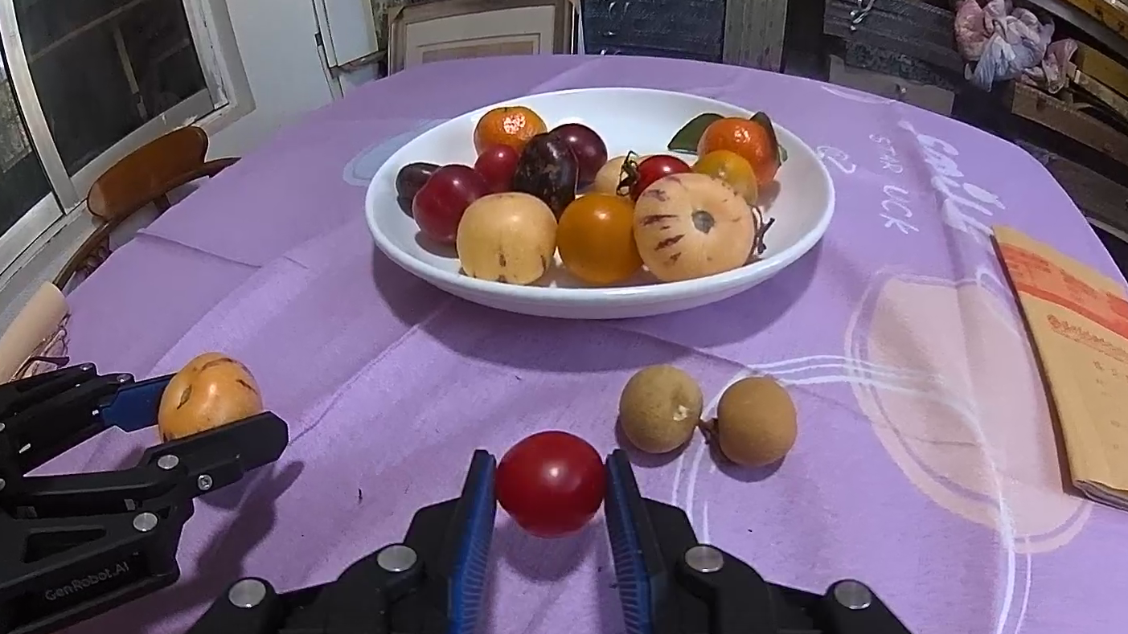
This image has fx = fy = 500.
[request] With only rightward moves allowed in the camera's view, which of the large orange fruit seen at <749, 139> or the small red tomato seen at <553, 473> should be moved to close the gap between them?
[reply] The small red tomato.
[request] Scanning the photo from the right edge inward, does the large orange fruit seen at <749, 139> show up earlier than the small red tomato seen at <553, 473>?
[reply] Yes.
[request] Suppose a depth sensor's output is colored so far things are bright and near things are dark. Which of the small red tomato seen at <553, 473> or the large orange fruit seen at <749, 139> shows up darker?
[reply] The small red tomato.
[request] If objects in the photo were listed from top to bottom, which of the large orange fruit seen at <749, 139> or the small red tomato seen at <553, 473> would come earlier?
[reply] The large orange fruit.
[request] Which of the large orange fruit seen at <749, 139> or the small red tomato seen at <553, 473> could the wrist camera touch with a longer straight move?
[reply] The large orange fruit.
